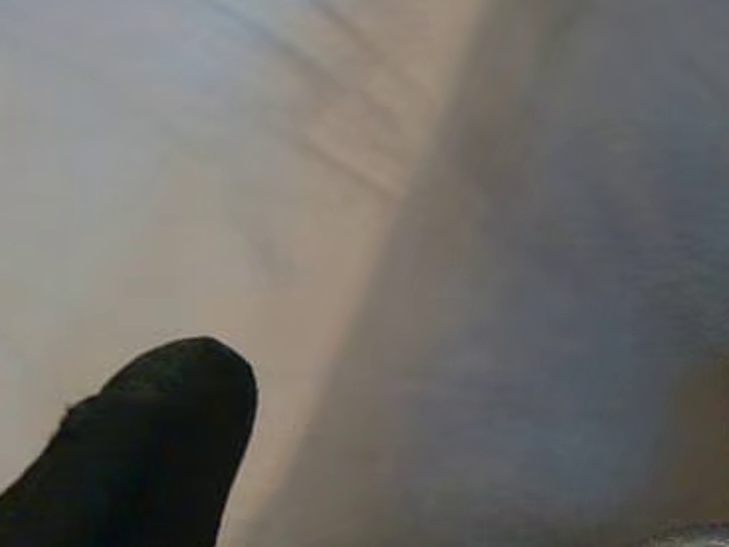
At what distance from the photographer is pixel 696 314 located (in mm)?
108

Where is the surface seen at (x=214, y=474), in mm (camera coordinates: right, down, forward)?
(-17, 23, 91)

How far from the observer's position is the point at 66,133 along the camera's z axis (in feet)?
0.856

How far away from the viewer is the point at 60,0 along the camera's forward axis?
0.968ft

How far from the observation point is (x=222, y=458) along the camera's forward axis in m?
0.094

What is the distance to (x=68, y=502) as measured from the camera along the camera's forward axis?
67 mm

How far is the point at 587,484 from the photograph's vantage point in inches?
4.33

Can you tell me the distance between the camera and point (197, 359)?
3.76 inches

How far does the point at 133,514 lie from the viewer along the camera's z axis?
69 millimetres

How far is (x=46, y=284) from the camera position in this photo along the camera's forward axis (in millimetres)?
229
